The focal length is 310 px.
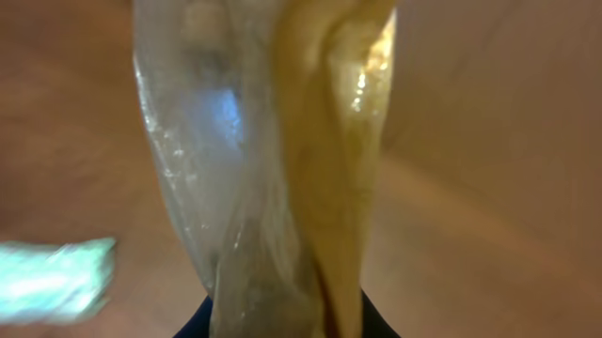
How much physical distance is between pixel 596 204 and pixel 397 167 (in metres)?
0.248

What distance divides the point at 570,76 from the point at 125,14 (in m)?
0.639

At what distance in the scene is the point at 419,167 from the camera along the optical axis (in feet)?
1.597

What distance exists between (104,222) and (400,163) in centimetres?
42.9

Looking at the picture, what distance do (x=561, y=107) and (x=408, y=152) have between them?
19.3 cm

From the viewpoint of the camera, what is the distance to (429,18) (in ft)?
1.004

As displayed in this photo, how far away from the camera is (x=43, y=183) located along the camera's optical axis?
0.388m

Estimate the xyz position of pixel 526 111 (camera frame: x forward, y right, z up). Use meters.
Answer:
(0.332, 0.250, 0.062)

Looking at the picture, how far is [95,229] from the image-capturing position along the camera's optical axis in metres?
0.376

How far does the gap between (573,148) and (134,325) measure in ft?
1.750

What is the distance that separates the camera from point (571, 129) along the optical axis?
12.76 inches

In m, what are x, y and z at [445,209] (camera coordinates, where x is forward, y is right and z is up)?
(0.478, 0.231, -0.067)

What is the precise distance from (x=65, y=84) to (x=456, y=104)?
1.801 ft

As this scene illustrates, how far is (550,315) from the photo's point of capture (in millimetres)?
434

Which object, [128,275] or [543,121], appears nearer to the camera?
[543,121]

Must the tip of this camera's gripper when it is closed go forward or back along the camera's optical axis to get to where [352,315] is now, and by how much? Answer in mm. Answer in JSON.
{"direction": "back", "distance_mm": 31}

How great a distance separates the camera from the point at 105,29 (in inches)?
20.03

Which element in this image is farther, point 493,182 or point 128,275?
point 493,182

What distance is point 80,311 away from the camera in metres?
0.321

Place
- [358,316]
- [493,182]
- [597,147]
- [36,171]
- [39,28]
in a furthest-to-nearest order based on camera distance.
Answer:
[39,28], [493,182], [36,171], [597,147], [358,316]

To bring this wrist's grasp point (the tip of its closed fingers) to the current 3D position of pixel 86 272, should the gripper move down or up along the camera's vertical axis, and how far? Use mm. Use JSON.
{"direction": "down", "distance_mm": 82}

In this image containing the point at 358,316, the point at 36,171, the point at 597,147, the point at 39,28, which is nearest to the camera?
the point at 358,316

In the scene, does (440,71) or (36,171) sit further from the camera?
(36,171)

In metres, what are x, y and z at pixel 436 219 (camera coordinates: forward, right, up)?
(0.468, 0.213, -0.080)

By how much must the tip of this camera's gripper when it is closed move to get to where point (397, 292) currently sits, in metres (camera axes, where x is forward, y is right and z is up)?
(0.315, 0.134, -0.134)

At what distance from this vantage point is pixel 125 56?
494 mm

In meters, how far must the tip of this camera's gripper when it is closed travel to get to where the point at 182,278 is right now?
0.326
